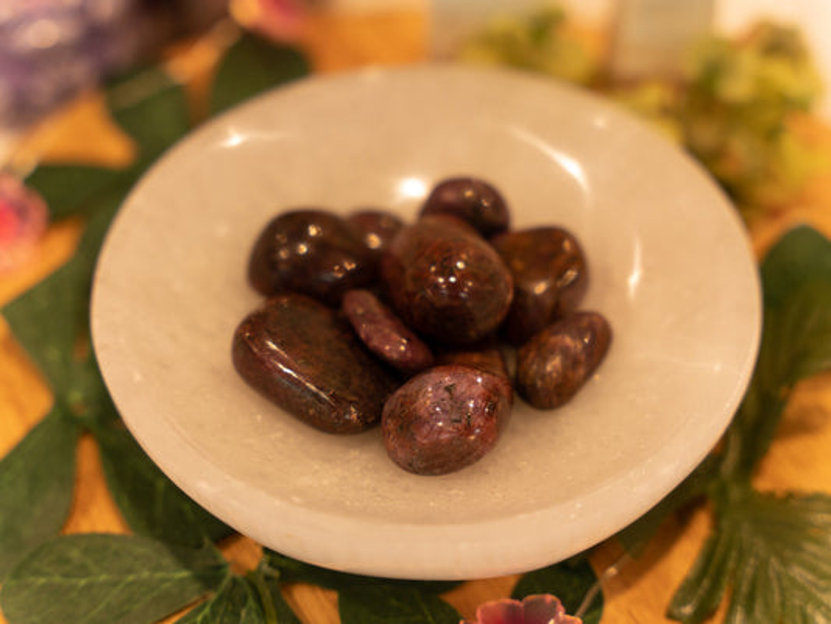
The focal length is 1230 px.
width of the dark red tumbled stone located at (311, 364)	2 centimetres
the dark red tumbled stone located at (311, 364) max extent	3 centimetres
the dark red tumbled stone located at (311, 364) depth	22 centimetres
